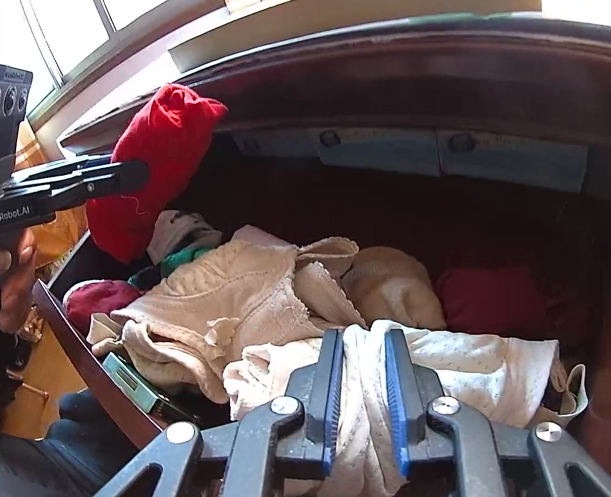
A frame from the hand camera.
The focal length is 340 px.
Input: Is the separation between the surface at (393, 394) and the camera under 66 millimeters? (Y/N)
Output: N
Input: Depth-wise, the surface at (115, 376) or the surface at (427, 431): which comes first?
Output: the surface at (427, 431)
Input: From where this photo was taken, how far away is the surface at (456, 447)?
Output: approximately 59 millimeters
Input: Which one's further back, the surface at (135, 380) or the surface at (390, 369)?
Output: the surface at (135, 380)
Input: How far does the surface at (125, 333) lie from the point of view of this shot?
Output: approximately 227 millimeters
